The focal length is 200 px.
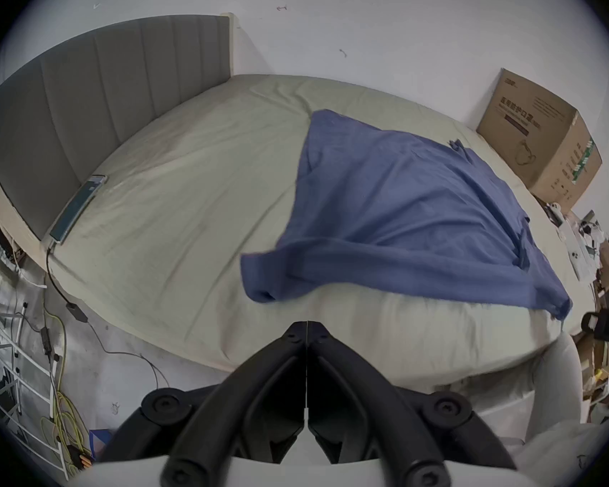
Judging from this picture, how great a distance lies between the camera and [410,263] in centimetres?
18.7

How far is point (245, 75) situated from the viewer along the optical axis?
0.791 m

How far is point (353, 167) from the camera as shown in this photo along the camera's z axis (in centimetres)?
30.9

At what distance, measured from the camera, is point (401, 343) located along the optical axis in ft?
0.561

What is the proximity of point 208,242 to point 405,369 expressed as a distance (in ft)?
0.803

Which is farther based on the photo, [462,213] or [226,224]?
[462,213]

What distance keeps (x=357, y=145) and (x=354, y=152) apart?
0.099 ft

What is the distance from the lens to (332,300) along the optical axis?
0.191 meters

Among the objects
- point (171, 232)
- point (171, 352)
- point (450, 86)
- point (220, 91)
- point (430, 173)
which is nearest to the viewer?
point (171, 352)

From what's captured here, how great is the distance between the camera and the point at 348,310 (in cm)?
18.7

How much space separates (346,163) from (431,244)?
0.597 feet

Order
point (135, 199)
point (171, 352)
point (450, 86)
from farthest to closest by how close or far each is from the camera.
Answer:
point (450, 86) > point (135, 199) > point (171, 352)

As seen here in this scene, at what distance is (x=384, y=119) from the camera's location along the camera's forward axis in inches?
20.07

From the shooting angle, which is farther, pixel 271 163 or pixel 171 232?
pixel 271 163

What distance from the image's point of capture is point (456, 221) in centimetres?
25.8

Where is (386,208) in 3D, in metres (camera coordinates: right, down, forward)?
(0.108, -0.046, 0.253)

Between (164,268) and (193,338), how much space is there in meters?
0.084

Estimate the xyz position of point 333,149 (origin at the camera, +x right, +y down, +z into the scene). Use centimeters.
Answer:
(5.3, -17.1, 34.1)

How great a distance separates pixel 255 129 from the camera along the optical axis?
379 mm

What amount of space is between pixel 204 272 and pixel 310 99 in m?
0.608

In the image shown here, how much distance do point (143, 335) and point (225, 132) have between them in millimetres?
394

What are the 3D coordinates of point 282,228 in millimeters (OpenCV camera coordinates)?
(-26, -18, 233)
